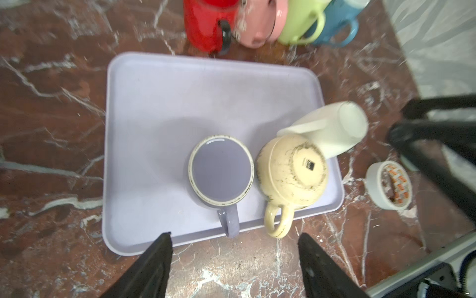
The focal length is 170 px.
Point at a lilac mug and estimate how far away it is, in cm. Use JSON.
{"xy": [221, 171], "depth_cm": 18.5}
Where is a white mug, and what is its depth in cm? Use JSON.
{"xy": [332, 129], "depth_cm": 23.2}
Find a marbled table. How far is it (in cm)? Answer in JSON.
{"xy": [51, 77], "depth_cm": 23.4}
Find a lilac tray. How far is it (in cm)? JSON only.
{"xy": [206, 98], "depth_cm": 28.9}
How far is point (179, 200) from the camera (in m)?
0.243
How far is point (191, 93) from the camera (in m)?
0.284
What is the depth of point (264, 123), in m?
0.312
